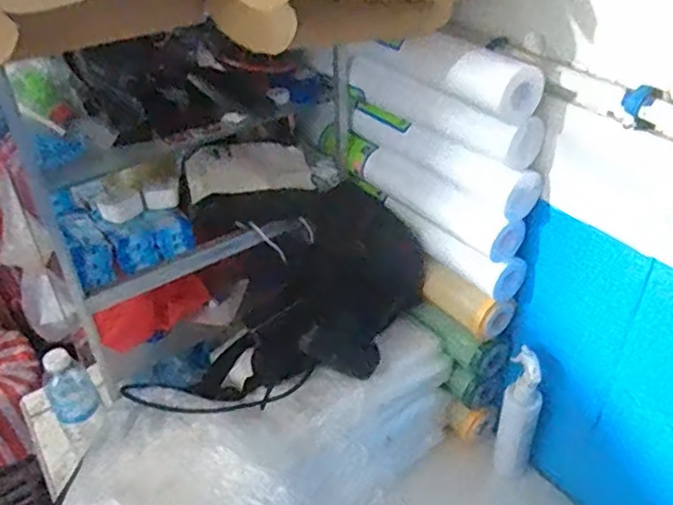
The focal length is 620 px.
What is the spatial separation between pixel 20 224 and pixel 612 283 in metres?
0.891

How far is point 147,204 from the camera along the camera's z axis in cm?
85.5

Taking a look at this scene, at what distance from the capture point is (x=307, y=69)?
2.801ft

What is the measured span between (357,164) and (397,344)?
0.890 feet

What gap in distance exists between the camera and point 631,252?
2.301ft

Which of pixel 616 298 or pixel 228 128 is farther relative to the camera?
pixel 228 128

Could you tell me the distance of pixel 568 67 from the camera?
25.48 inches

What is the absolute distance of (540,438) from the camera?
883 mm

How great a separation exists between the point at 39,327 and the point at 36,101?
1.667 feet

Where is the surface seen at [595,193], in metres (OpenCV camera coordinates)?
(0.282, -0.065, 0.681)

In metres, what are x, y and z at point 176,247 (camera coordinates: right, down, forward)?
(-0.216, -0.007, 0.842)

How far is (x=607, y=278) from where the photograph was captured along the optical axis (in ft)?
2.415

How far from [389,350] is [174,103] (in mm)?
438

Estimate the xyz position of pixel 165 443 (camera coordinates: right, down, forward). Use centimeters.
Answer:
(-21.0, 23.4, 76.6)

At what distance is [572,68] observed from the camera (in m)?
0.643

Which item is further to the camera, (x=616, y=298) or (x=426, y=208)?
(x=426, y=208)

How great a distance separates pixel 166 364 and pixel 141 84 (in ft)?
1.417

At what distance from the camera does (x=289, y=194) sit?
0.891 metres

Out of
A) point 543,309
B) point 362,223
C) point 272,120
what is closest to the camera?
point 543,309

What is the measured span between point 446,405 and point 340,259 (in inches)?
11.08

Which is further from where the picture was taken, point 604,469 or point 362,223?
point 362,223

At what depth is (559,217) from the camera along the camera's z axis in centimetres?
73.8

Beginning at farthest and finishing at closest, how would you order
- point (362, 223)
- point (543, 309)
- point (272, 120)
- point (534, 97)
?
point (362, 223), point (272, 120), point (543, 309), point (534, 97)
